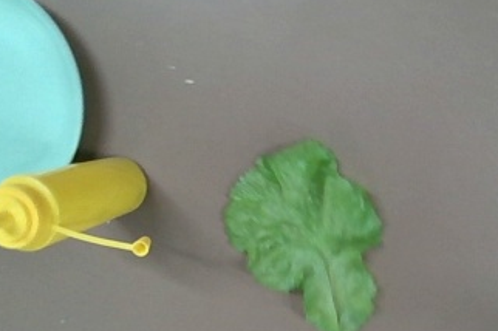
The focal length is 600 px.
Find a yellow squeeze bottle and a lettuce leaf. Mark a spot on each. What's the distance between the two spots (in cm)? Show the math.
Yellow squeeze bottle: at (40, 209), depth: about 35.2 cm
Lettuce leaf: at (302, 221), depth: about 47.4 cm
Gap in the image plane: about 15.2 cm
Depth gap = 47.4 - 35.2 = 12.2 cm
Straight-line distance = sqrt(gap in the image plane^2 + depth gap^2) = sqrt(15.2^2 + 12.2^2) = 19.5 cm
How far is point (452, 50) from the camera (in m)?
0.450
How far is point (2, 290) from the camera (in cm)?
52.9
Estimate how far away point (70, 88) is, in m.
0.478
